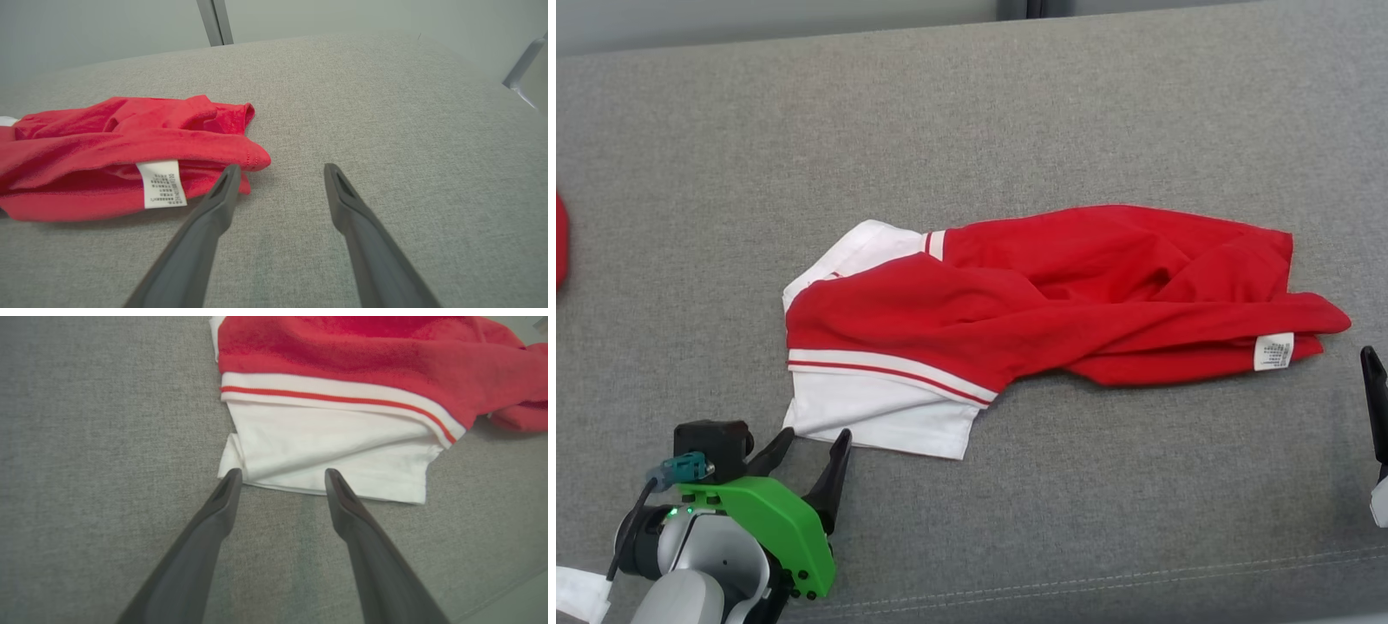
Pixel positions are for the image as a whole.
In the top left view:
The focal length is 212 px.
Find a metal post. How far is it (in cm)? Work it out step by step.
Position in the image: (214, 21)
Edges: (204, 24), (228, 19)
Span in the image = sqrt((228 - 204)**2 + (24 - 19)**2) = 25 px
Real span ~ 7.4 cm
Depth = focal length * real span / span in the image = 212 * 7.4 / 25 = 62.8 cm
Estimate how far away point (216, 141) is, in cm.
14.4
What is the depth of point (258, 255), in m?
0.144
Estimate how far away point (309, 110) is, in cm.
22.4
